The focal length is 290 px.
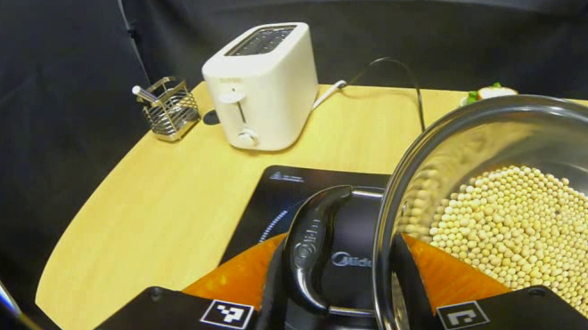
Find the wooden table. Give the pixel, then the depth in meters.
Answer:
[162,210], 0.380 meters

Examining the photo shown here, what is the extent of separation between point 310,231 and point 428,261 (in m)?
0.057

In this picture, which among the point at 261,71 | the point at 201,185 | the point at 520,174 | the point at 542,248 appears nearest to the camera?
the point at 542,248

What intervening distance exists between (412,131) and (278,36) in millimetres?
281

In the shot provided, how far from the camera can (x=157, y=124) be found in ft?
1.573

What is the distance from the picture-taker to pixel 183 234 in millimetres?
342

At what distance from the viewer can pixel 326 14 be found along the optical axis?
51.5 cm

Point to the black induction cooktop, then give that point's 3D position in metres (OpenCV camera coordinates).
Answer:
[285, 193], at (-0.010, 0.037, 0.320)

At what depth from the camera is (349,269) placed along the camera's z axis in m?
0.238

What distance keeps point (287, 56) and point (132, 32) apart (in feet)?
1.880

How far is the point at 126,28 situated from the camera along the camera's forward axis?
605mm

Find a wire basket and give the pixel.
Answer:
(167,108)

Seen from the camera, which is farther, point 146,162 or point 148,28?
point 148,28

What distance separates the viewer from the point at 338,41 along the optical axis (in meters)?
0.553

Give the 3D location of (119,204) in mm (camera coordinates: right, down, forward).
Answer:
(-288, 86, 401)

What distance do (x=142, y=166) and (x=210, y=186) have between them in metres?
0.166

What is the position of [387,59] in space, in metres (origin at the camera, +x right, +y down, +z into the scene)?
(0.195, -0.253, 0.537)

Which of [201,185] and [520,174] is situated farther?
[201,185]

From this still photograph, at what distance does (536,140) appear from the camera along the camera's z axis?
17.1 cm

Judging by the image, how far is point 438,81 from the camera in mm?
555

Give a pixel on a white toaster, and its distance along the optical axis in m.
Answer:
(263,86), 0.354 m
